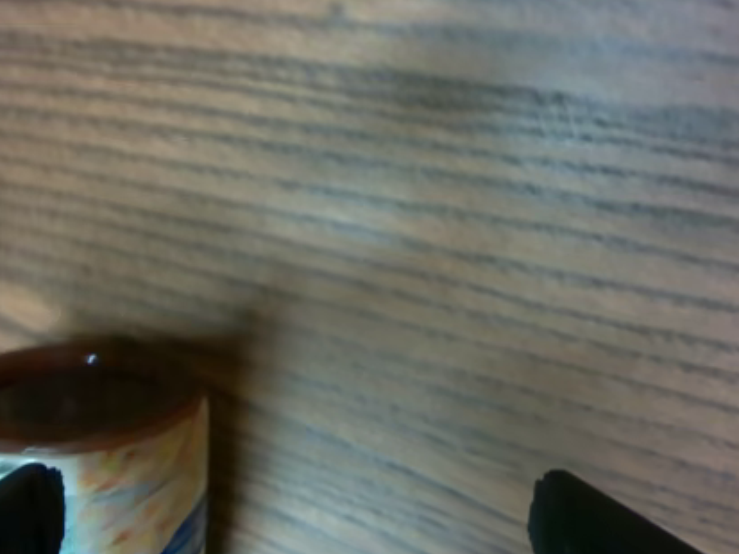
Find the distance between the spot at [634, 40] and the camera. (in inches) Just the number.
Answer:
5.5
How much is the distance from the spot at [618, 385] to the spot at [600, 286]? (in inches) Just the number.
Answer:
1.0
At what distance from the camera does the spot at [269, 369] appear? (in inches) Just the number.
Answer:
6.5
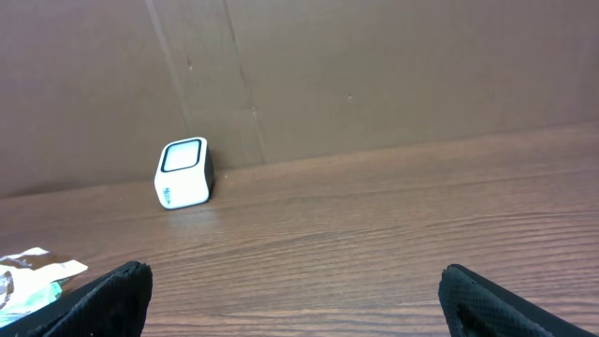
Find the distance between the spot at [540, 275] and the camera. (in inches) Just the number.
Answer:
11.2
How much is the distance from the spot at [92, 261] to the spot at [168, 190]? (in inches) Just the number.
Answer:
6.0
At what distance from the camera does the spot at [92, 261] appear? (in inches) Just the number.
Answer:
17.4
